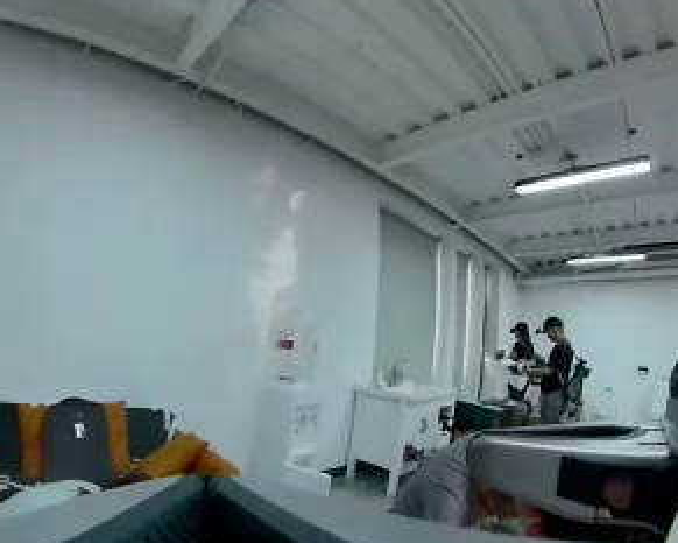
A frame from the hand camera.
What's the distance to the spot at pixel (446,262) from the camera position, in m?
Somewhere near 5.62 meters.
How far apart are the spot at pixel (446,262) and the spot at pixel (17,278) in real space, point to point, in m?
Just about 5.40 meters.
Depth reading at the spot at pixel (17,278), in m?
1.51 meters from the camera.
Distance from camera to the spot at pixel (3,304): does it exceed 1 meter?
yes
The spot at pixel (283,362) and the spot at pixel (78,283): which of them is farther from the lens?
The spot at pixel (283,362) lies farther out.
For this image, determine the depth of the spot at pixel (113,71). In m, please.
About 2.10 meters from the camera.
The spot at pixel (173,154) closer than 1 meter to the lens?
no
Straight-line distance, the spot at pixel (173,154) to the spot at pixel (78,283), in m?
Just about 1.23 meters.
